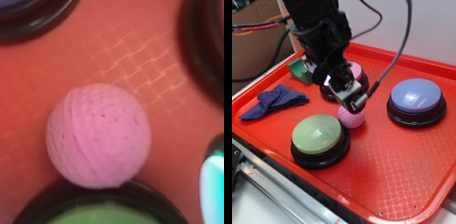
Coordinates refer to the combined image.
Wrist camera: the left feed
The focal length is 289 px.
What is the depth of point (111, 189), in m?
0.109
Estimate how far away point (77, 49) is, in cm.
13.9
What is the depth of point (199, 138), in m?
0.133
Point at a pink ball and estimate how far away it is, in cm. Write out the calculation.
Pixel: (97, 135)
Edges: (45, 136), (151, 136)
Span in pixels = 151 - 45 = 106 px
True span ≈ 3.9 cm
Distance from the camera = focal length × true span / span in pixels = 289 × 3.9 / 106 = 10.6 cm
